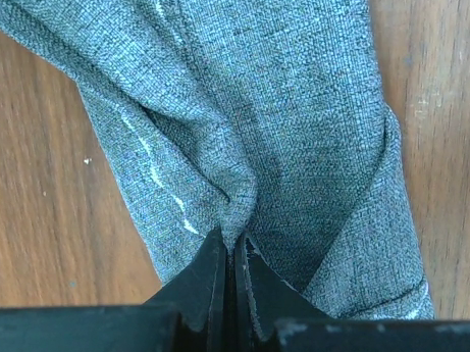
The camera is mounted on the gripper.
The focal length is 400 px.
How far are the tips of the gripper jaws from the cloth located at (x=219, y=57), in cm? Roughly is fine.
6cm.

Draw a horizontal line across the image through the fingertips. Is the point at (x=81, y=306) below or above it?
Below.

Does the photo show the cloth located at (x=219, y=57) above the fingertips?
Yes.

